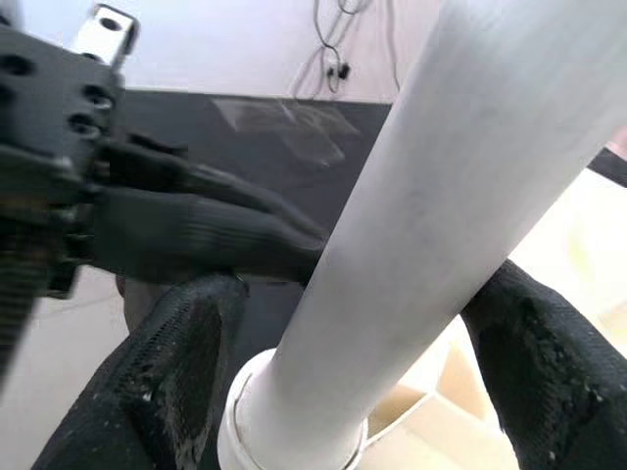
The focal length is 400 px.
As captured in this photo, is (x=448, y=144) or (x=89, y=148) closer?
(x=448, y=144)

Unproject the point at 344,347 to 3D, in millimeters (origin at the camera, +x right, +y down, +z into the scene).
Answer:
(7, 27, 92)

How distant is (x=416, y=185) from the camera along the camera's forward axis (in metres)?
0.069

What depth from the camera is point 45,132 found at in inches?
3.26

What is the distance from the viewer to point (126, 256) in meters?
0.096

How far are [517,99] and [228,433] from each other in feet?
0.403

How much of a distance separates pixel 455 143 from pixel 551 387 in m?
0.043

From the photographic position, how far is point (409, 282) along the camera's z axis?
0.077 meters

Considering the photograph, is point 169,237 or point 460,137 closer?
point 460,137

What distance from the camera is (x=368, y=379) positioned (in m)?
0.096

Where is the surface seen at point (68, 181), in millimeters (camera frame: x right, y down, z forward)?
(-52, -10, 83)

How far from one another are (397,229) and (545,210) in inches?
1.07

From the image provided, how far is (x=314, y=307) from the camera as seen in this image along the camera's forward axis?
0.096 metres

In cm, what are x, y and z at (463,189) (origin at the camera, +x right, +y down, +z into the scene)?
(2.5, -0.7, 6.6)

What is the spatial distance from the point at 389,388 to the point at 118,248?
0.251 feet

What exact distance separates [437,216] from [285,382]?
66 millimetres

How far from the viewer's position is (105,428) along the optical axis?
5.6 centimetres

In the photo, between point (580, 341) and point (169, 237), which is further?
point (169, 237)

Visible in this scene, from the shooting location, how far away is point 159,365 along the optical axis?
6.2 centimetres

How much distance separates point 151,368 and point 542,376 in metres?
0.064

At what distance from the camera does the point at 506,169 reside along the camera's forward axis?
63mm
